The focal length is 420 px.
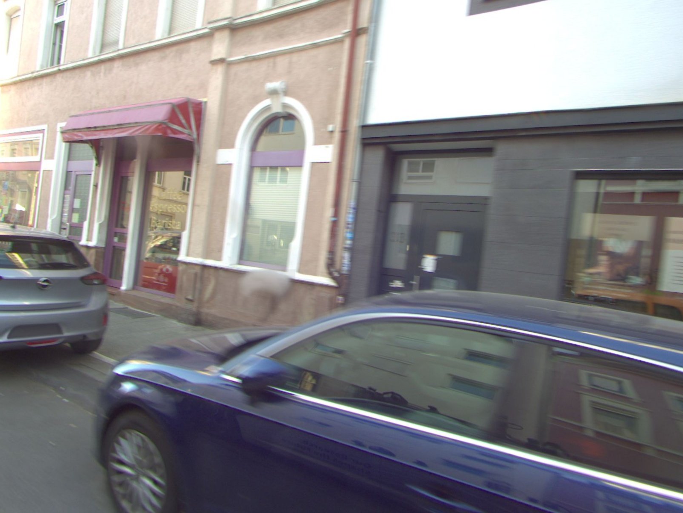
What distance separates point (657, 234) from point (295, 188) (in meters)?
4.70

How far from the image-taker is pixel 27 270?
414 centimetres

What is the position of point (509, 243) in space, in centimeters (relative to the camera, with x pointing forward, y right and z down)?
(483, 189, -15)

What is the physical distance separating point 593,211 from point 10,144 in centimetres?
1411

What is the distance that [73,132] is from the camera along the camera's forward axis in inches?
321

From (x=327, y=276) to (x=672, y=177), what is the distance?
13.2 ft

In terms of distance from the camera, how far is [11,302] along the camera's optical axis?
13.1ft

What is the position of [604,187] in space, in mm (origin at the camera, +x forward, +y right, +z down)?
(4709, 2871, -722)

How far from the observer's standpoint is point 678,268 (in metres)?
4.23

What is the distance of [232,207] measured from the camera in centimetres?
713

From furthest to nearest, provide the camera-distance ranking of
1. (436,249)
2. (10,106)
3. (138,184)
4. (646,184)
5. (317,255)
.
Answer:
(10,106) → (138,184) → (317,255) → (436,249) → (646,184)

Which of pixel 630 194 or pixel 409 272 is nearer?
pixel 630 194

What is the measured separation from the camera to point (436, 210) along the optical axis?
5585 mm

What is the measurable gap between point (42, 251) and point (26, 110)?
30.0 ft

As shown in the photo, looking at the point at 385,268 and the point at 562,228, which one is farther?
the point at 385,268

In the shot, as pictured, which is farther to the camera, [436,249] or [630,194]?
[436,249]

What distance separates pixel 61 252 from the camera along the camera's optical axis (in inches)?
184

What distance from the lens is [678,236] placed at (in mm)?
4240

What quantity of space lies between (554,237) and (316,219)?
314 centimetres

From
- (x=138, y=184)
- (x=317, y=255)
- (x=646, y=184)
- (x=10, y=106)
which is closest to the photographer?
(x=646, y=184)

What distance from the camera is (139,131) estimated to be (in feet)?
23.4

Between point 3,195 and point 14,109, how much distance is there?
90.5 inches

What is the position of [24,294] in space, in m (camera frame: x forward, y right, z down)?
(4.08, -3.15, 0.36)
